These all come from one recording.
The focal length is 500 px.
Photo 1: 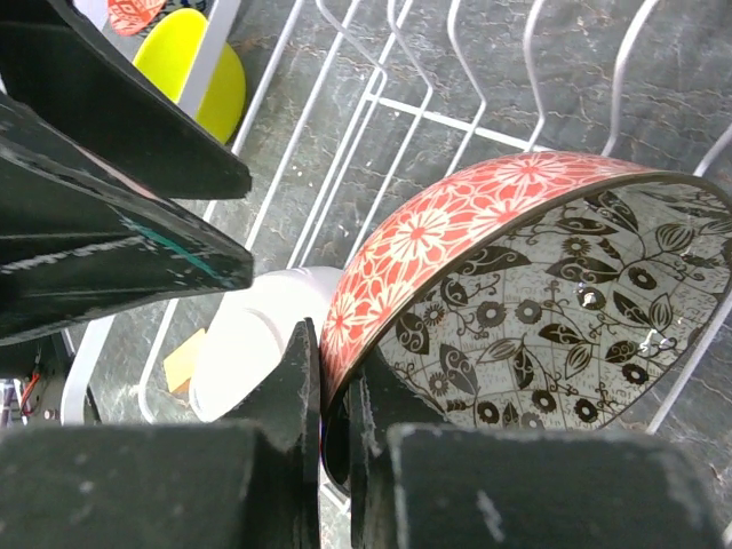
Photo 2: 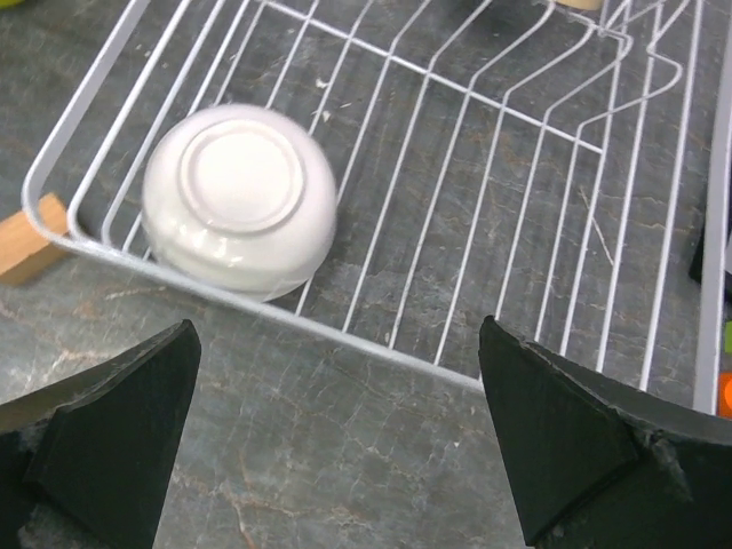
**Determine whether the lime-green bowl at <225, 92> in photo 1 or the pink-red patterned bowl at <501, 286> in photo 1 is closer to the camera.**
pink-red patterned bowl

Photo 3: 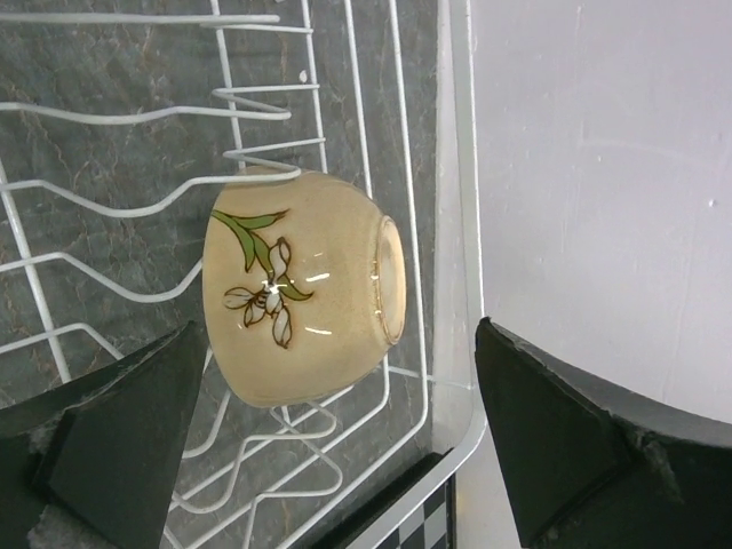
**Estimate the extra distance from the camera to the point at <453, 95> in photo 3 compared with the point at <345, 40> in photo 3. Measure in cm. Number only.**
10.4

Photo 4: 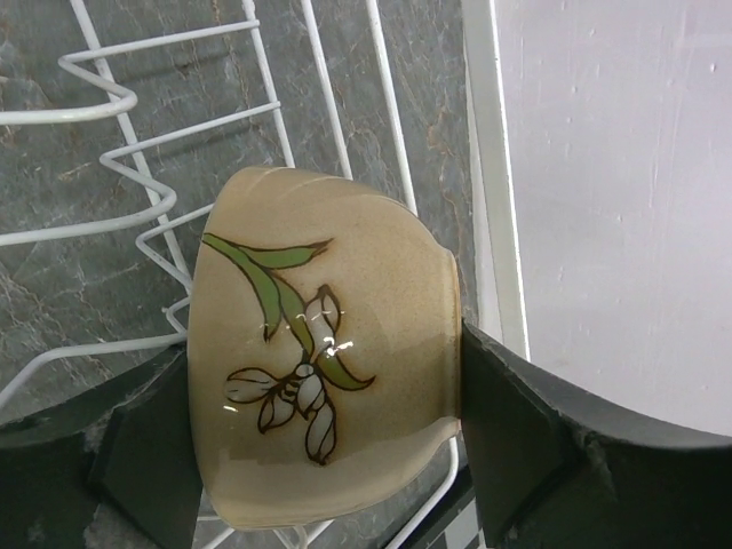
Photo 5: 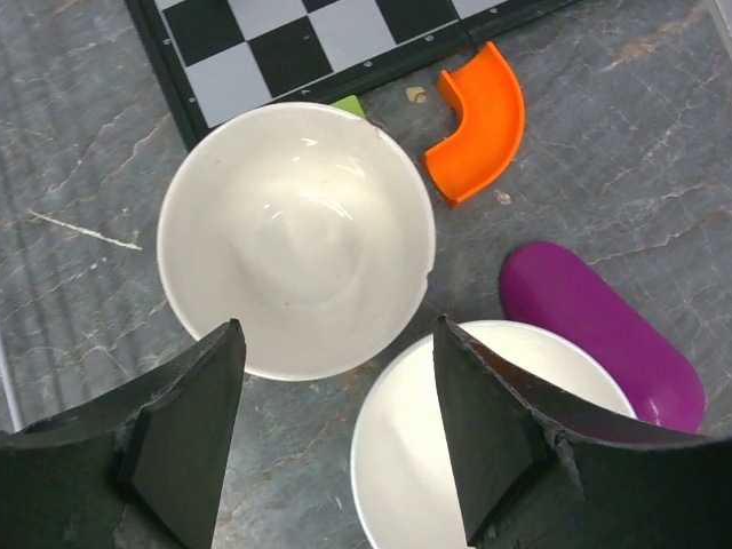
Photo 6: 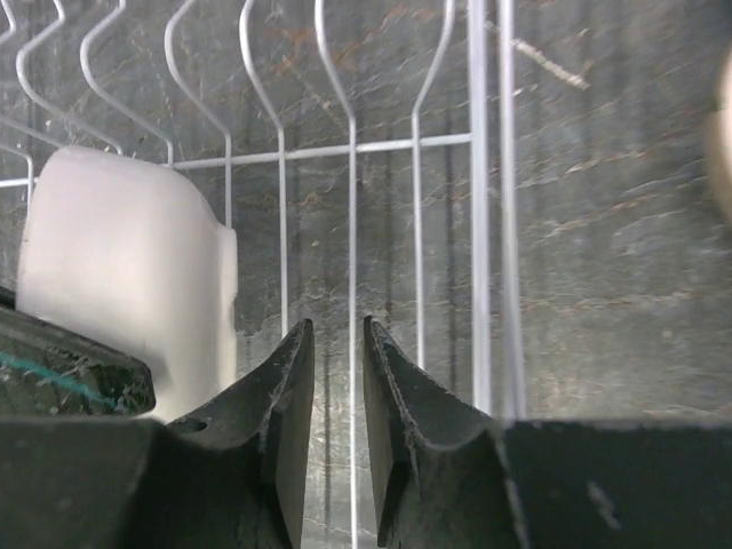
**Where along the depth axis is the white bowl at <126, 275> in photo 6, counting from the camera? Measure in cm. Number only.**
12.7

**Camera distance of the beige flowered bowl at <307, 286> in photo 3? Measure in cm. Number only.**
17.7

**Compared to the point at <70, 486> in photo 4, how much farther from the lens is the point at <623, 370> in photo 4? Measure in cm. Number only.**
27.2

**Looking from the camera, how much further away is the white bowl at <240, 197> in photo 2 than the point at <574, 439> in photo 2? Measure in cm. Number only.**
14.4

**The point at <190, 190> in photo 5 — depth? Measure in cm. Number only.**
21.3

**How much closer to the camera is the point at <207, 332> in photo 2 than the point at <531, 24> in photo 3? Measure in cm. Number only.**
10.3

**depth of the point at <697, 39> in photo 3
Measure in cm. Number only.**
32.8

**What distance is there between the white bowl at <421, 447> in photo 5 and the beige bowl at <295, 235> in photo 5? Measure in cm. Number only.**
12.6

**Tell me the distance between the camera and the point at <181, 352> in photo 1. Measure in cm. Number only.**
33.3

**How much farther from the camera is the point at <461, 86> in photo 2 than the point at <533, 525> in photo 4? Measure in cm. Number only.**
28.7

